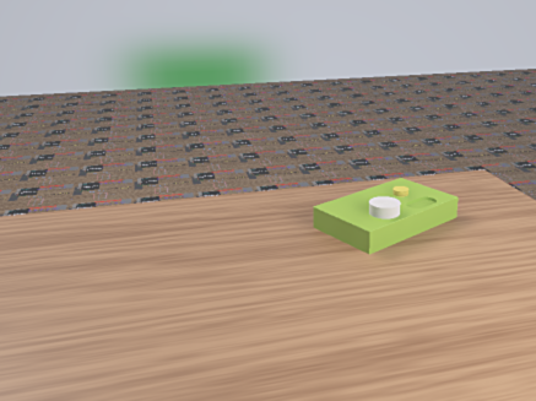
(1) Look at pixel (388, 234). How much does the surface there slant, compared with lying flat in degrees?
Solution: 90
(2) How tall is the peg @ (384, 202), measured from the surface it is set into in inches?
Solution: 0.5
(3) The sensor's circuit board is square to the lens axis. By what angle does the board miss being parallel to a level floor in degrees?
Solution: 68
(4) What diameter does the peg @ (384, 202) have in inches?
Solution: 1.4
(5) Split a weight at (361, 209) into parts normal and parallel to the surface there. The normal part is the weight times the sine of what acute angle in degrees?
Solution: 90
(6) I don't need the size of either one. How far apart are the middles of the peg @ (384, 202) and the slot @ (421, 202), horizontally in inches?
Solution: 2.3
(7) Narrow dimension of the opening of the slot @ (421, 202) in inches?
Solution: 0.9
